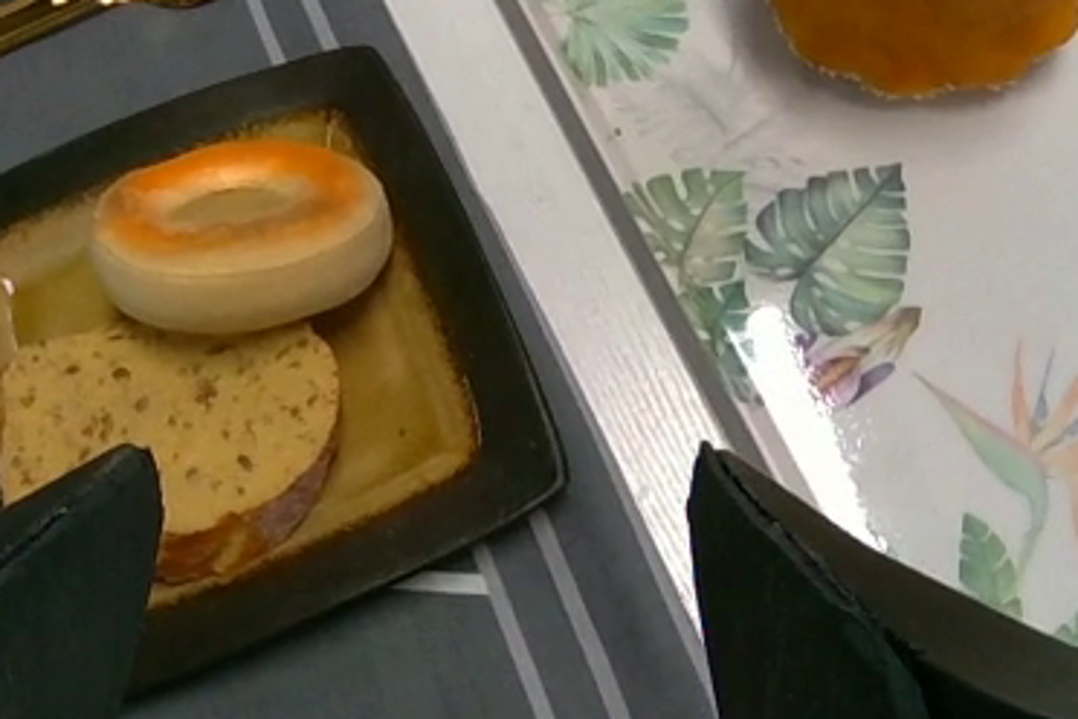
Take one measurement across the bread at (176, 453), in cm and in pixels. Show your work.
True span: about 10.6 cm
Opposite edges: (1, 451), (331, 456)
Apparent span = sqrt((331 - 1)^2 + (456 - 451)^2) = 330 px
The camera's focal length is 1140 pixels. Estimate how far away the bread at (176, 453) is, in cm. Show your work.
Depth = focal length * true span / apparent span = 1140 * 10.6 / 330 = 36.6 cm
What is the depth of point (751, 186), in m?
0.403
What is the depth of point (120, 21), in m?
0.469
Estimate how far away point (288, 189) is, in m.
0.374
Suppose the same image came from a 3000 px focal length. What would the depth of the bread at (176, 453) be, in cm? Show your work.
Depth = focal length * true span / apparent span = 3000 * 10.6 / 330 = 96.4 cm
